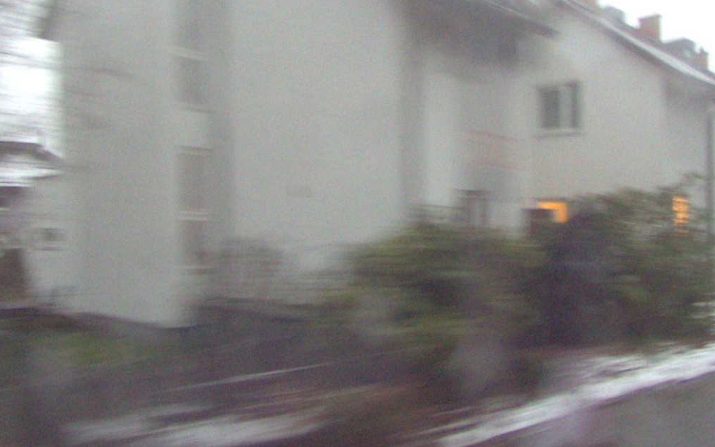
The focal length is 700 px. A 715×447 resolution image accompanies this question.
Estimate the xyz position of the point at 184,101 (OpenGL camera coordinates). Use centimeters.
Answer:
(-300, 204, -1196)

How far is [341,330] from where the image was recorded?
6.07 m

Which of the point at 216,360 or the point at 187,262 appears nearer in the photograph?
the point at 216,360

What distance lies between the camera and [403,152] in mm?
9752

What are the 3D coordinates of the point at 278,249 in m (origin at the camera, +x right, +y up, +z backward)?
(-1.33, -0.41, -11.50)

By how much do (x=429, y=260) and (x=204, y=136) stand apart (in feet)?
22.6

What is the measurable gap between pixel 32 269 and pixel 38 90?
866 centimetres

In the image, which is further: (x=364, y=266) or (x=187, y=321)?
(x=187, y=321)

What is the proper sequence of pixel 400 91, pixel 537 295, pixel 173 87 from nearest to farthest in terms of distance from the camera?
1. pixel 537 295
2. pixel 400 91
3. pixel 173 87

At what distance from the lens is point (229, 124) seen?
12254mm

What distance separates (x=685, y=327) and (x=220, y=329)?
21.8 feet

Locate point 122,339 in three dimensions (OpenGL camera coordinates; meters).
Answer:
(-4.01, -1.91, -11.57)

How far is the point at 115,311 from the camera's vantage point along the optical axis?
1308cm

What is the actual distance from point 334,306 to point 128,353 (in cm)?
546

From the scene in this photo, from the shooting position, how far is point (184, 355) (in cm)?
1077

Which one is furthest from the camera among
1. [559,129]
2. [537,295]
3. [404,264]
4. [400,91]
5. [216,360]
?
[559,129]

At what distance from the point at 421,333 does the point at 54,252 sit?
14.1 meters

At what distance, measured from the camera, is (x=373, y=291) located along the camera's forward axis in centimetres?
626

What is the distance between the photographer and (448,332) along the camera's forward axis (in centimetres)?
596

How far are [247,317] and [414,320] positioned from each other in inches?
180

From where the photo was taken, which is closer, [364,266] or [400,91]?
[364,266]

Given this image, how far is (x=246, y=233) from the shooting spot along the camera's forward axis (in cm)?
1203

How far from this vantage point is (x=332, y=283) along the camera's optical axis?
6.89 m
